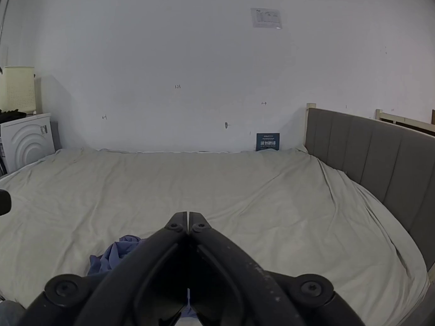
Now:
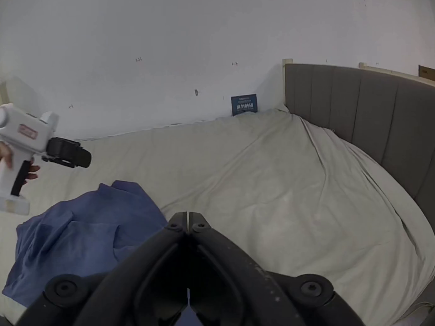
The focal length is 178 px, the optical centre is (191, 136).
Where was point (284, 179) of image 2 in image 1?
[301, 210]
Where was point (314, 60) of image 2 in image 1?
[334, 105]
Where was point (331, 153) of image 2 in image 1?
[341, 191]
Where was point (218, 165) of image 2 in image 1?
[245, 193]
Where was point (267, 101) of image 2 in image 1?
[288, 141]
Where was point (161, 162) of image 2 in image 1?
[193, 184]
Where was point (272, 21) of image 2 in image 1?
[301, 66]
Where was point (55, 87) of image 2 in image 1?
[92, 96]
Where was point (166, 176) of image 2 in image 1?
[199, 197]
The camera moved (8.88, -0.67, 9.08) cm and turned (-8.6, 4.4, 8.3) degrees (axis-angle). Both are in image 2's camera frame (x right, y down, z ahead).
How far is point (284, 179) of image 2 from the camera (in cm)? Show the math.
In image 1: (301, 210)
Lens distortion: too large to triangulate
Depth ≈ 45.2 cm
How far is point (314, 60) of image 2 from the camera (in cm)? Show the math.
In image 1: (334, 105)
Lens distortion: too large to triangulate
Depth ≈ 101.0 cm
